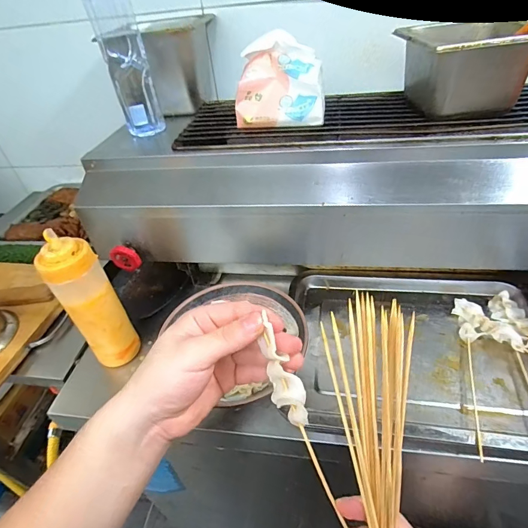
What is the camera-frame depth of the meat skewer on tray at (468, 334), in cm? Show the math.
Edges: (454, 300), (484, 458)
Actual size across the line of sight ≈ 20.2 cm
Apparent size = √((484 − 454)² + (458 − 300)²) = 161 px
Focal length ≈ 350 px
Depth = focal length × actual size / apparent size = 350 × 20.2 / 161 = 43.9 cm
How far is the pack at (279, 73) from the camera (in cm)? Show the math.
Edges: (279, 29), (279, 127)
Actual size across the line of sight ≈ 14.3 cm
Apparent size = 127 − 29 = 98 px
Depth = focal length × actual size / apparent size = 350 × 14.3 / 98 = 51.1 cm
